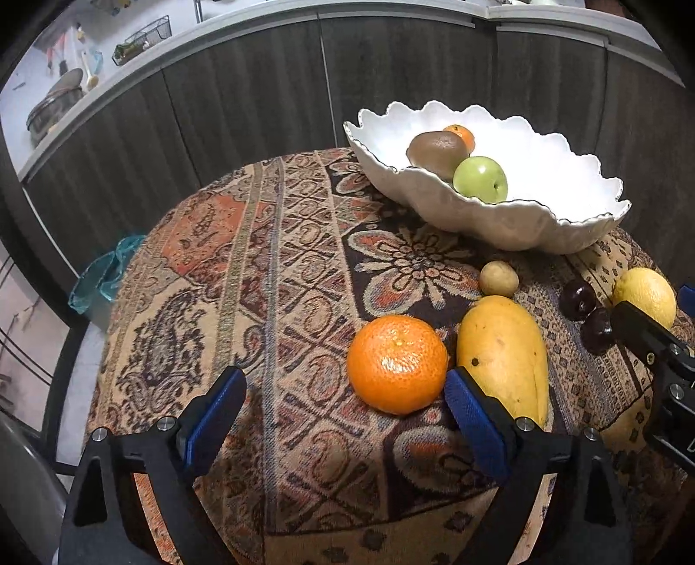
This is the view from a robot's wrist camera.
Input: Distance of the spot at pixel (284, 364) relative to the spot at pixel (525, 360)?
A: 0.058 m
B: 0.120 m
Output: B
Input: Find the distance between the spot at pixel (290, 95) and the camera.
A: 0.502 m
B: 1.094 m
C: 2.383 m
Output: A
Input: I'm trying to figure out if the spot at pixel (319, 296) or the spot at pixel (379, 113) is closer to the camera. Which?
A: the spot at pixel (379, 113)
B: the spot at pixel (319, 296)
Output: B
Input: Which of the two, the spot at pixel (439, 141) or the spot at pixel (284, 364), is further from the camera?
A: the spot at pixel (439, 141)
B: the spot at pixel (284, 364)
Output: A
Input: Which is further into the scene, the spot at pixel (525, 360) or the spot at pixel (230, 185)?
A: the spot at pixel (525, 360)
B: the spot at pixel (230, 185)
Output: B
Input: What is the true 3D distance from the spot at pixel (230, 185) to the spot at pixel (290, 95)?
A: 0.393 m
B: 0.189 m
Output: A
Input: Estimate how far the spot at pixel (439, 141) lies from the spot at pixel (379, 113) in the physical scene.
A: 2.063 m
B: 0.988 m
C: 0.227 m
D: 0.473 m
Output: D
